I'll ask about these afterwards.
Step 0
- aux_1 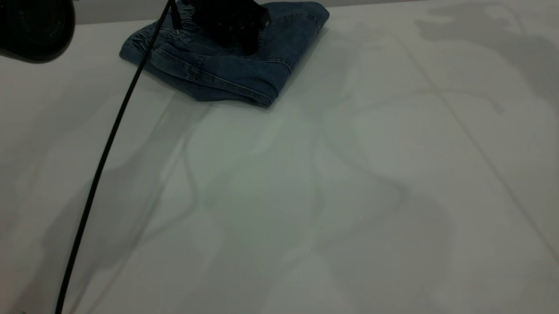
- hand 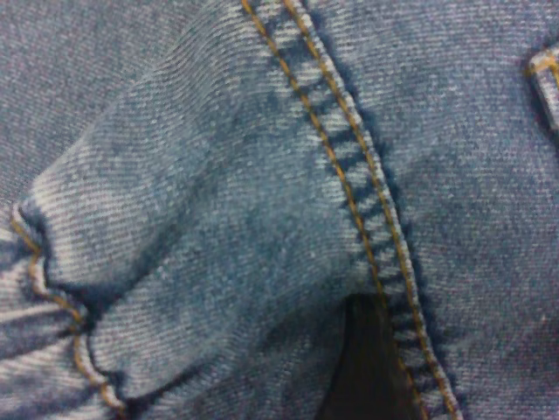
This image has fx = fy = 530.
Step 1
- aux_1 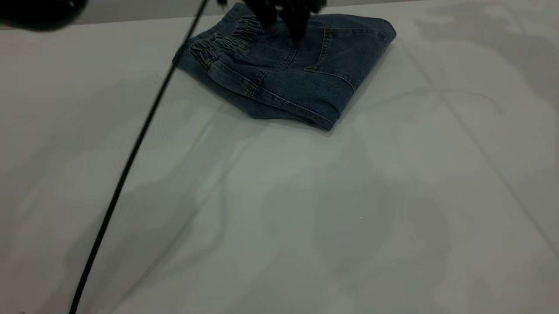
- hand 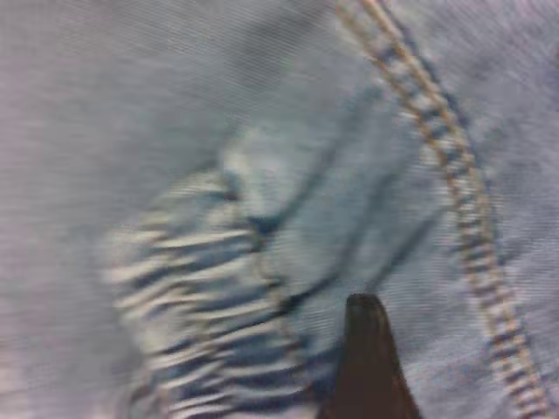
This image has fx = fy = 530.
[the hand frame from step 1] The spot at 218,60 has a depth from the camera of 22.1 centimetres.
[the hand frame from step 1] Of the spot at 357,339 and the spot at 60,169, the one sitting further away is the spot at 60,169.
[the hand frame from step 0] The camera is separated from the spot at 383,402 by 8.3 centimetres.
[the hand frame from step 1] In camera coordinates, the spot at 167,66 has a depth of 22.3 centimetres.
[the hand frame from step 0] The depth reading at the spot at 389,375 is 9.2 centimetres.
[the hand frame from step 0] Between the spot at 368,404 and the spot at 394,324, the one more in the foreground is the spot at 368,404.
